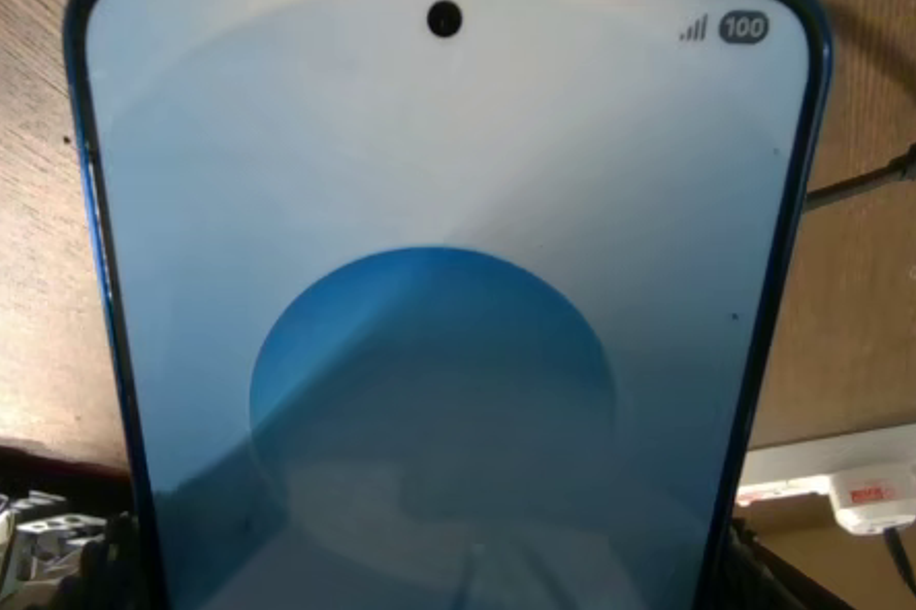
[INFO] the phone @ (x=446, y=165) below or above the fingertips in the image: Above
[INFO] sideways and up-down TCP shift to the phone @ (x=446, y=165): Right by 0.1 centimeters, then up by 5.6 centimeters
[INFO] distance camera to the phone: 6.9 centimeters
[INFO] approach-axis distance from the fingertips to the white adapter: 28.1 centimeters
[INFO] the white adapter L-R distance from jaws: Right by 27.5 centimeters
